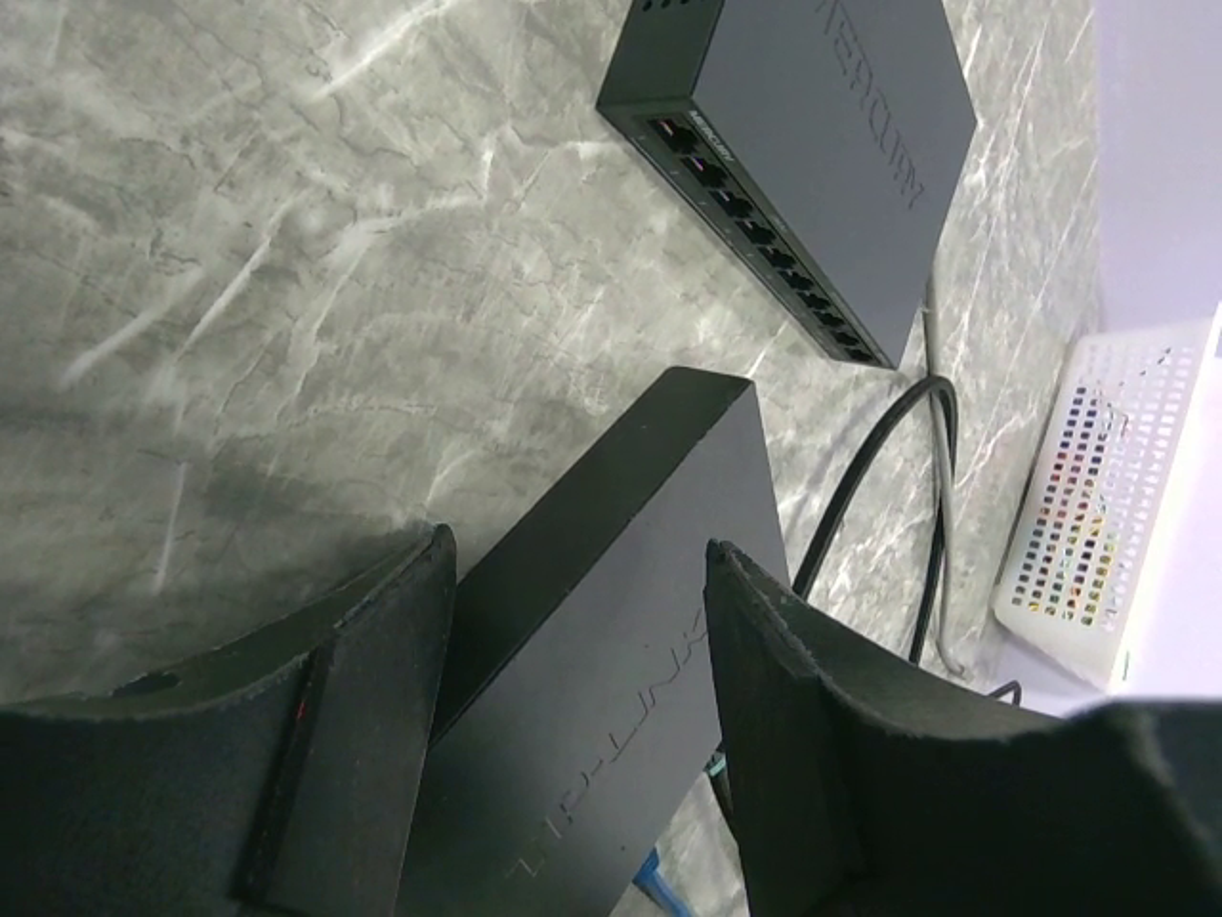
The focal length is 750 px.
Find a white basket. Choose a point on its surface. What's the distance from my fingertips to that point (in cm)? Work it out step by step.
Where the fingertips would meet: at (578, 552), depth ≈ 14.9 cm
White basket: at (1066, 587), depth ≈ 62.0 cm
Forward = object depth - fingertip depth = 62.0 - 14.9 = 47.1 cm
Right of the fingertips ≈ 38.9 cm
Down from the fingertips ≈ 8.6 cm
Total distance = √(forward² + right² + down²) = √(47.1² + 38.9² + 8.6²) = 61.7 cm
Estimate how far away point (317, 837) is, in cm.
8.2
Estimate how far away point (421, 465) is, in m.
0.15
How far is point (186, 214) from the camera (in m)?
0.10
